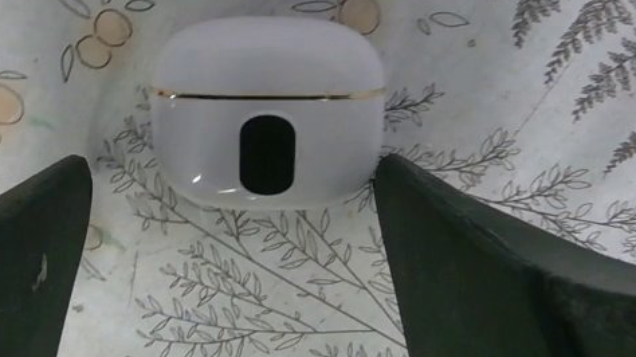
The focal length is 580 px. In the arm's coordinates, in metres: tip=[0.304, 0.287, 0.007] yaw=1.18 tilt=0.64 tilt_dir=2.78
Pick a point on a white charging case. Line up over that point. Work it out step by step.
White charging case: at (267, 110)
Spot straight below the gripper: (231, 167)
Gap right in the image ≈ 0.008 m
Gap up in the image ≈ 0.021 m
Image right, in the arm's axes = (cos(yaw), sin(yaw)) = (cos(1.18), sin(1.18)) = (0.381, 0.925)
Image up, in the arm's axes = (-sin(yaw), cos(yaw)) = (-0.925, 0.381)
Move = gap right × image right + gap up × image up = 0.008 × (0.381, 0.925) + 0.021 × (-0.925, 0.381) = (-0.016, 0.015) m
Target = tip + move = (0.304, 0.287) + (-0.016, 0.015) = (0.288, 0.302) m
Length of the move = √((-0.016)² + 0.015²) = 0.022 m
Lined up already (within 0.02 m)? 0.022 ≥ 0.02, so no
